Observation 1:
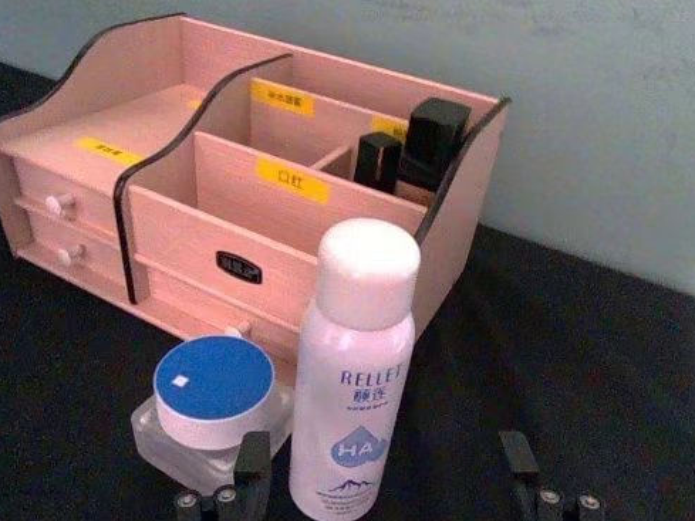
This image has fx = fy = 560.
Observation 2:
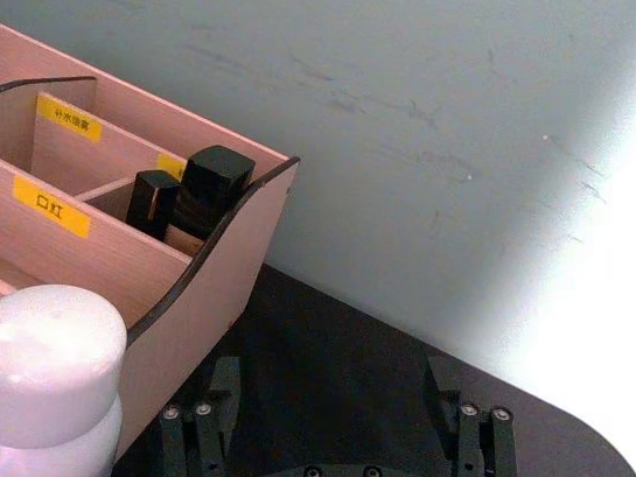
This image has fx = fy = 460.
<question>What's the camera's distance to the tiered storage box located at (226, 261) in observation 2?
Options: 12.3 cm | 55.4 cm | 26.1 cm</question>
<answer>26.1 cm</answer>
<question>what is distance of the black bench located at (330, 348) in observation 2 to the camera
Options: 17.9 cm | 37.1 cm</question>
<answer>37.1 cm</answer>
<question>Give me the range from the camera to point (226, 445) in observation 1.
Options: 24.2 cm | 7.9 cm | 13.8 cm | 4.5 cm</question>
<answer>24.2 cm</answer>
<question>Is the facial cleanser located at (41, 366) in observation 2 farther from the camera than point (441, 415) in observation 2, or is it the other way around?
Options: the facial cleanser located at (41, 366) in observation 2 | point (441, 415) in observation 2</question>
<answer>point (441, 415) in observation 2</answer>
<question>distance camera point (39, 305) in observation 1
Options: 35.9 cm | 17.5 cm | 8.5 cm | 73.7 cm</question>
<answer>35.9 cm</answer>
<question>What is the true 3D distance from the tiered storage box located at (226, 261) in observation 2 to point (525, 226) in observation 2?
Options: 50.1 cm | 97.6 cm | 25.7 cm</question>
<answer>25.7 cm</answer>
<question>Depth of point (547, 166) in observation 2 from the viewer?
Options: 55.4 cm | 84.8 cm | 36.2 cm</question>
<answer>36.2 cm</answer>
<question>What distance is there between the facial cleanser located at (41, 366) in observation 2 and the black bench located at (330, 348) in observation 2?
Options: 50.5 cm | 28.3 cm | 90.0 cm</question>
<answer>28.3 cm</answer>
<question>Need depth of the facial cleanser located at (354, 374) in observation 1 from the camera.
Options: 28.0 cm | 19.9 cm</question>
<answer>19.9 cm</answer>
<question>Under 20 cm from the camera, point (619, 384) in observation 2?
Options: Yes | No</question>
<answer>No</answer>
